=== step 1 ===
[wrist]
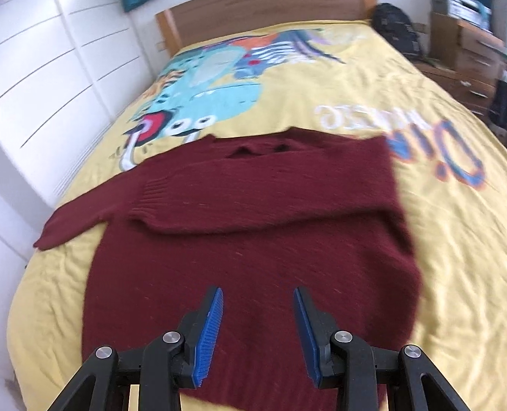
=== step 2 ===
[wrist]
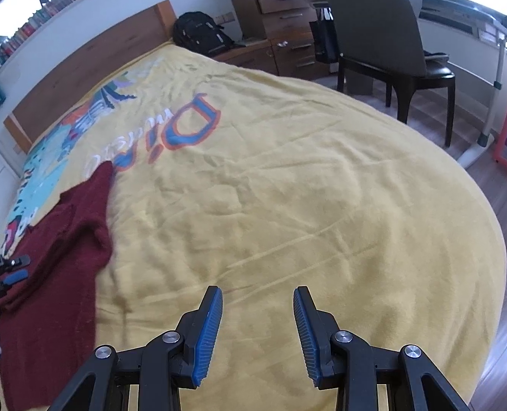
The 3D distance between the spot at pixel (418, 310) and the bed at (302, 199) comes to 15.7cm.
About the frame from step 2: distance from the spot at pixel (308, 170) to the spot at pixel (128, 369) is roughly 25.6cm
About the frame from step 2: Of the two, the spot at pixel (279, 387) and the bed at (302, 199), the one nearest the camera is the spot at pixel (279, 387).
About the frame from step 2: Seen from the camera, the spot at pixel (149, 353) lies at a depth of 6.0cm.
